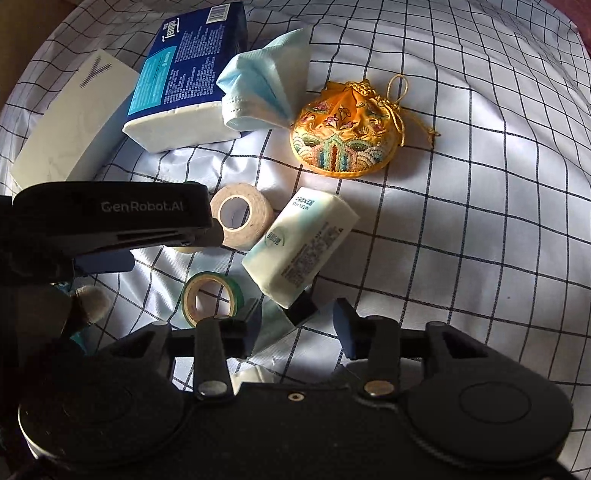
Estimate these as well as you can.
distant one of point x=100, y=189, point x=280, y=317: point x=280, y=317
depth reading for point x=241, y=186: 0.209 meters
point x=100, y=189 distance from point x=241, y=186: 0.133 meters
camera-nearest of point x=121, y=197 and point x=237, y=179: point x=121, y=197
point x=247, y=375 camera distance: 0.176 meters
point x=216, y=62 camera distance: 0.195 meters
